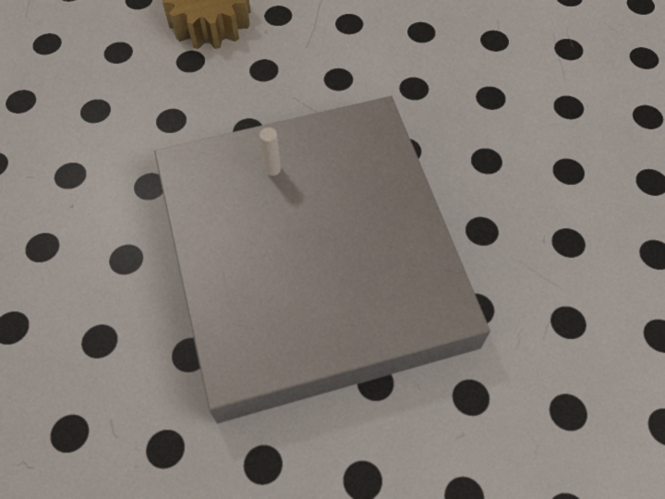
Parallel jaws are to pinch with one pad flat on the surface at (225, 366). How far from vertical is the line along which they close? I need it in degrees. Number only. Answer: 0
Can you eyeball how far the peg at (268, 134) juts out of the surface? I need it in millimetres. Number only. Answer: 24
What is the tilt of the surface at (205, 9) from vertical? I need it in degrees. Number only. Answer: 90
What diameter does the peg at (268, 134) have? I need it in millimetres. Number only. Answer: 7
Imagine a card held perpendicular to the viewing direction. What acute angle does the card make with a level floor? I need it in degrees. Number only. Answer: 28
